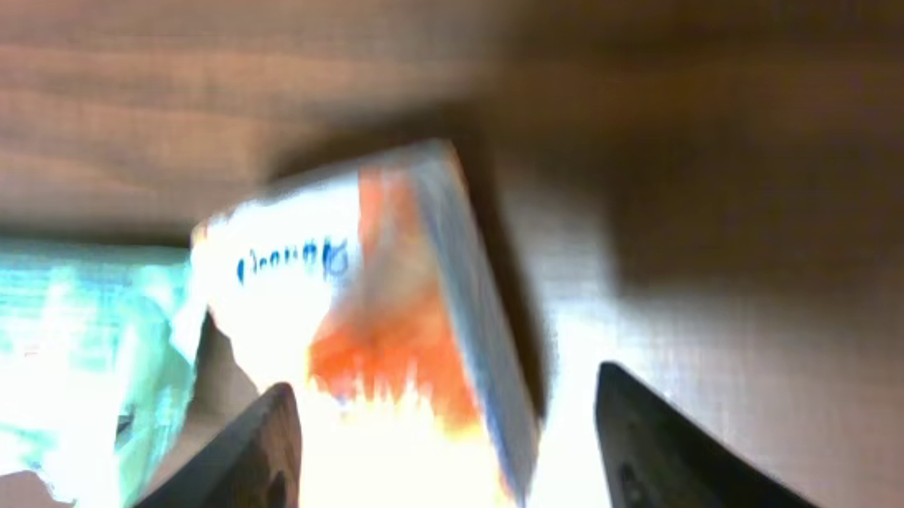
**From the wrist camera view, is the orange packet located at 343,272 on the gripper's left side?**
yes

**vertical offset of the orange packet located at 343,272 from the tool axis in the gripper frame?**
up 2.3 cm

